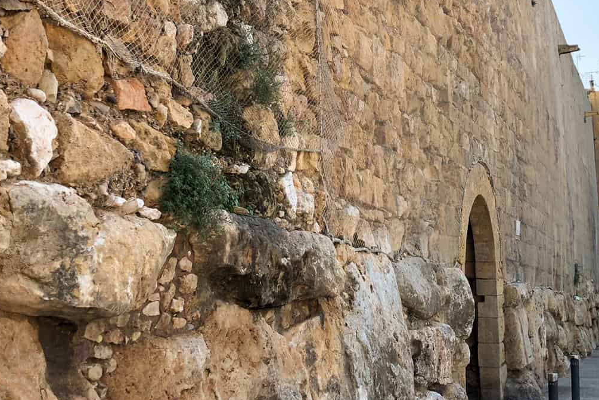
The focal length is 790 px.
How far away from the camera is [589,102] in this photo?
24935mm

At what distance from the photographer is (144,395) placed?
276 cm

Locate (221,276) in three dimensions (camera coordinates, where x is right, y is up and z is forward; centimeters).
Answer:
(-31, -31, 325)

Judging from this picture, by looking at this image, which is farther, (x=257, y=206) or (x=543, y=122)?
(x=543, y=122)

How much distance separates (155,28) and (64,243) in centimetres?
109

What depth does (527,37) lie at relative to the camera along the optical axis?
40.3 feet

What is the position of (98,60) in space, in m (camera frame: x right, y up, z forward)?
(-0.69, 0.48, 2.77)

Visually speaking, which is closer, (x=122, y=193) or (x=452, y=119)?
(x=122, y=193)

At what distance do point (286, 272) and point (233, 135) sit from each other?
0.66 m

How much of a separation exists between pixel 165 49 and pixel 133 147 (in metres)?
0.48

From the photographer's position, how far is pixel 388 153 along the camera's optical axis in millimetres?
5774

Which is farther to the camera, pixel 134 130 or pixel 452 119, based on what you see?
pixel 452 119

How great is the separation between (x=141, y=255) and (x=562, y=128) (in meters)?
15.2

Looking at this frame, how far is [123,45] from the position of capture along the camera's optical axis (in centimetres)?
289

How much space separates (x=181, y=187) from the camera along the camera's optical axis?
302 cm

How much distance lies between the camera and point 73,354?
2603mm

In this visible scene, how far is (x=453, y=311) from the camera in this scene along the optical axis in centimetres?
667

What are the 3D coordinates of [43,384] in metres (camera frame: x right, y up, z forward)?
(-0.74, -0.53, 2.40)

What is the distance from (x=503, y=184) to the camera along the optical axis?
9.92 metres

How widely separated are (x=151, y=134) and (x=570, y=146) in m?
16.8

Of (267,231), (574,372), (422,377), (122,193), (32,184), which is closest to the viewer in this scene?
(32,184)

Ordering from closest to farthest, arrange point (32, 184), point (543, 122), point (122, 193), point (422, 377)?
1. point (32, 184)
2. point (122, 193)
3. point (422, 377)
4. point (543, 122)

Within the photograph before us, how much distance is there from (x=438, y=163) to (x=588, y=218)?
16.4 m
